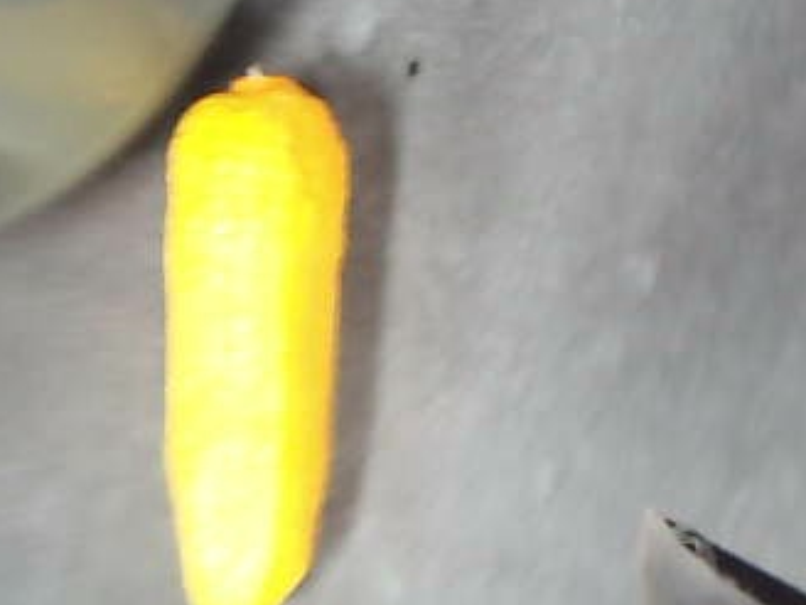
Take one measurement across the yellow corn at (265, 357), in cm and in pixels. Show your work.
Actual size ≈ 4.2 cm
Edges: (168, 353), (335, 360)
Size in pixels = √((335 − 168)² + (360 − 353)²) = 167 px
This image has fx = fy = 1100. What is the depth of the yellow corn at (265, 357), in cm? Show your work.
Depth = focal length × actual size ÷ size in pixels = 1100 × 4.2 ÷ 167 = 27.7 cm
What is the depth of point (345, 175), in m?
0.276
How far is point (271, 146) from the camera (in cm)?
26.2
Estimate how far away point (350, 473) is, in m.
0.287
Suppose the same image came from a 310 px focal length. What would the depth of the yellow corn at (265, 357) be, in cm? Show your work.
Depth = focal length × actual size ÷ size in pixels = 310 × 4.2 ÷ 167 = 7.8 cm
